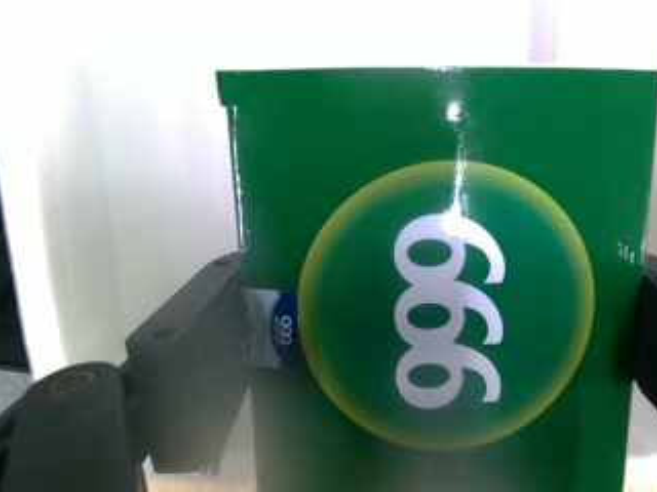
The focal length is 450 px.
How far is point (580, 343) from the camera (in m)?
0.082
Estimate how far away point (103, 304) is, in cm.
24.4
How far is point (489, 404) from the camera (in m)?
0.084
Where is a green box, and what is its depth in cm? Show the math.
Position in the image: (442, 185)
Edges: (245, 279), (641, 279)
Span in pixels = 641 - 245 = 396 px
Real span ~ 7.3 cm
Distance = focal length * real span / span in pixels = 450 * 7.3 / 396 = 8.3 cm
